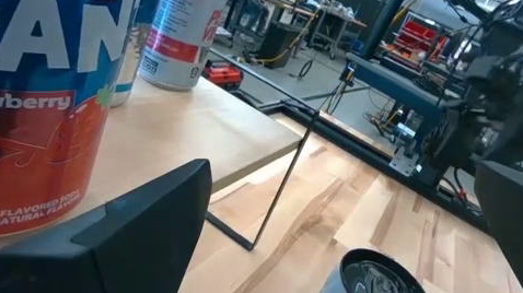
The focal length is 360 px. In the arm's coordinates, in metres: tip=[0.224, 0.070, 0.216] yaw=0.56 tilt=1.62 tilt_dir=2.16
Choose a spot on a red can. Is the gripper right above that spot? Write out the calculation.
Red can: at (36, 78)
Spot straight below the gripper: below the image
Error right in the image ≈ -0.102 m
Error up in the image ≈ 0.012 m
Image right, in the arm's axes = (cos(yaw), sin(yaw)) = (cos(0.56), sin(0.56)) = (0.847, 0.531)
Image up, in the arm's axes = (-sin(yaw), cos(yaw)) = (-0.531, 0.847)
Move = error right × image right + error up × image up = -0.102 × (0.847, 0.531) + 0.012 × (-0.531, 0.847) = (-0.093, -0.044) m
Goal = tip + move = (0.224, 0.070) + (-0.093, -0.044) = (0.131, 0.026) m
Distance to move = √((-0.093)² + (-0.044)²) = 0.103 m
Lined up (within 0.02 m)? 0.103 ≥ 0.02, so no
